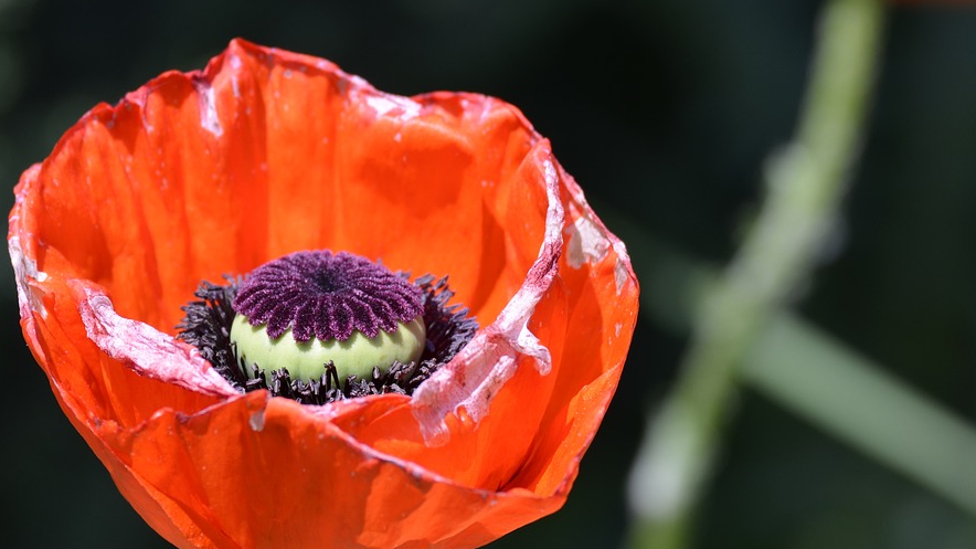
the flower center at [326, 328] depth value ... 0.323m
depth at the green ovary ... 0.328m
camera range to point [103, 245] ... 0.335m
